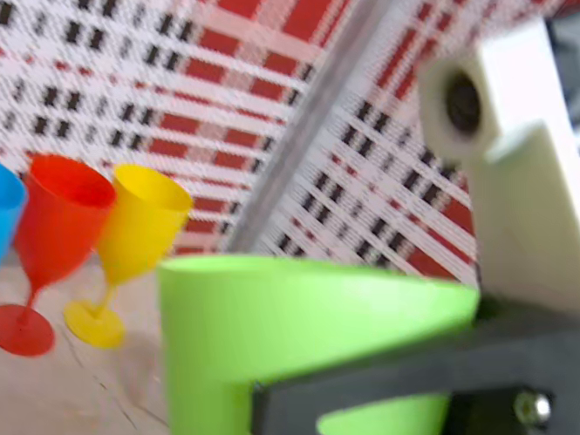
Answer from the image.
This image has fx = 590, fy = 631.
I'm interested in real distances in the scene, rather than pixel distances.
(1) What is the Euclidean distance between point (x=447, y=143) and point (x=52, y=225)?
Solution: 0.344m
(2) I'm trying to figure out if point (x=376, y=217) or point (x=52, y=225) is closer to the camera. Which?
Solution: Point (x=52, y=225)
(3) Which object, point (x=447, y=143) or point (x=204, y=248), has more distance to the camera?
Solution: Point (x=204, y=248)
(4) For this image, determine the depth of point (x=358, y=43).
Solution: 0.892m
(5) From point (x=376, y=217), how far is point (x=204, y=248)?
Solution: 0.253m
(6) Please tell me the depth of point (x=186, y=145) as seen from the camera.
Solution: 0.816m
